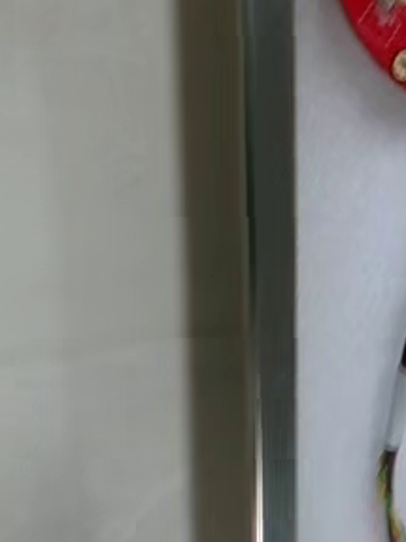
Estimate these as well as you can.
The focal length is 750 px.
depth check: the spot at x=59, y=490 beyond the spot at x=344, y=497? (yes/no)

No

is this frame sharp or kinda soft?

It's soft and a bit blurry, with blocky compression artifacts.

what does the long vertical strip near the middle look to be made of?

shiny grey metal, by the look of it

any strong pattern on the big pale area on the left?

no, mostly plain with faint smudgy lines

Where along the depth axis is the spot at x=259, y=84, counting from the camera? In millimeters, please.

169 mm

